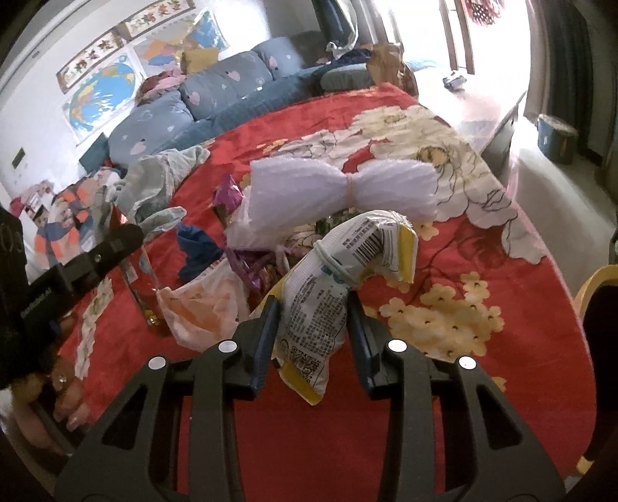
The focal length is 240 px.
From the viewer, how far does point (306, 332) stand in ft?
0.34

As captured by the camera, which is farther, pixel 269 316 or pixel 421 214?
pixel 421 214

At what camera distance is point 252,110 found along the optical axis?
1.65m

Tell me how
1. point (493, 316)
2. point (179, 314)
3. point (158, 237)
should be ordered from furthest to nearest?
1. point (158, 237)
2. point (179, 314)
3. point (493, 316)

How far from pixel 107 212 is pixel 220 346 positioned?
0.430 feet

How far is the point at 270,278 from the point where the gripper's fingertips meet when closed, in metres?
0.06

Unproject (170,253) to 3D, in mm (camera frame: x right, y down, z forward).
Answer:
(-169, 9, 255)

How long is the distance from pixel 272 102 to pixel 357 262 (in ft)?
6.57

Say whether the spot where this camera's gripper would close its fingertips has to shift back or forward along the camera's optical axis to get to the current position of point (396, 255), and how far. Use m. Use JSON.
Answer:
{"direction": "back", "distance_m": 0.027}

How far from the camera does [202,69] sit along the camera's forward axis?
6.223 feet

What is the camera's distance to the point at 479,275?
0.460 ft

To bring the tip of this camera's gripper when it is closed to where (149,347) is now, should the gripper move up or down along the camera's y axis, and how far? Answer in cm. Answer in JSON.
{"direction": "down", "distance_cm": 6.9}

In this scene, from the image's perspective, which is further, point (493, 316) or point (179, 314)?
point (179, 314)

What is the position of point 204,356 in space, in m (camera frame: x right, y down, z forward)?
(-0.037, 0.039, 0.072)

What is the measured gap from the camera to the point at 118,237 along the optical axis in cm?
12.2

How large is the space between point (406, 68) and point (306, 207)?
3.147ft

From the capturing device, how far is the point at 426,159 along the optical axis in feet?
0.76

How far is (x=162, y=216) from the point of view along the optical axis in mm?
347

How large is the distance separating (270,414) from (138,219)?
15.21 inches

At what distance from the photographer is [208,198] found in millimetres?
338

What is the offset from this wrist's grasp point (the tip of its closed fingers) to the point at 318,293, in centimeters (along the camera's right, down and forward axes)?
(0.3, -1.5, -2.6)

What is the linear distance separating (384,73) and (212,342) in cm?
100.6

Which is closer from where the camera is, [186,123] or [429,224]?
[429,224]

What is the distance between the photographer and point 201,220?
0.928ft

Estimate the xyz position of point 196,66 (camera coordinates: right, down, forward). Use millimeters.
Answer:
(-1244, -1985, 1856)

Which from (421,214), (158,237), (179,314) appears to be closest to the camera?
(179,314)

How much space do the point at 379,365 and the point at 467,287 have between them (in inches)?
4.31
